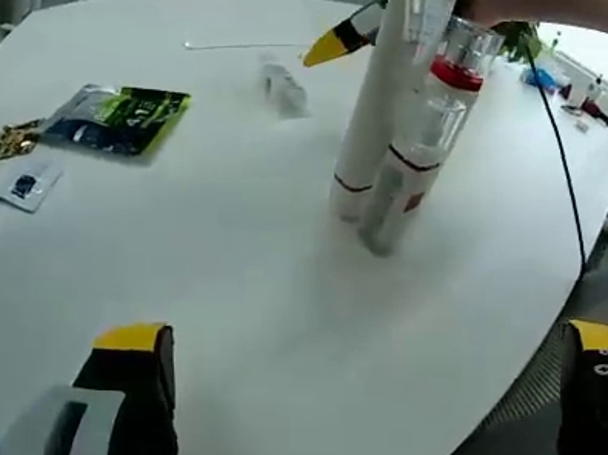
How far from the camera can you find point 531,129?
521 millimetres

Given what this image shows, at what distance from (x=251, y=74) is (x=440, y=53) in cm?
29.3

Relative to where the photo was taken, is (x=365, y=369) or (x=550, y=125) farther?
(x=550, y=125)

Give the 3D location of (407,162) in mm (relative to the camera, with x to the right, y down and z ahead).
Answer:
(60, -38, 180)

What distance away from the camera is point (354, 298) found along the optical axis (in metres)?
0.21

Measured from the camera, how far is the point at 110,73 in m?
0.36

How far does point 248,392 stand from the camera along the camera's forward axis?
6.25 inches

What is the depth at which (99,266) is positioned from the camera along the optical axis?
0.19 m

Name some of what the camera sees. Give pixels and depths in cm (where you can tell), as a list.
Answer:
- white round table (223, 274): 20.6 cm
- tall white tube (371, 111): 18.7 cm
- clear bottle (402, 174)
- red-capped bottle (454, 74): 18.9 cm

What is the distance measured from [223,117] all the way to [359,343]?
0.852 ft

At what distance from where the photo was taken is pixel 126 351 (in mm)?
88

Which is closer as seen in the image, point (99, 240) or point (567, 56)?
point (99, 240)

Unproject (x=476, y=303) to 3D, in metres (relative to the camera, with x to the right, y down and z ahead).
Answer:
(0.127, 0.062, 0.218)

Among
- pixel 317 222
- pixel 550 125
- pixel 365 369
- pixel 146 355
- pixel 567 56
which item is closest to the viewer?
pixel 146 355

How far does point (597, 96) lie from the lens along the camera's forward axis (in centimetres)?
92.6

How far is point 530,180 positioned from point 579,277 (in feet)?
0.56

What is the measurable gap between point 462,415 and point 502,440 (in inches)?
1.65

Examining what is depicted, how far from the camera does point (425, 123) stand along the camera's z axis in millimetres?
165
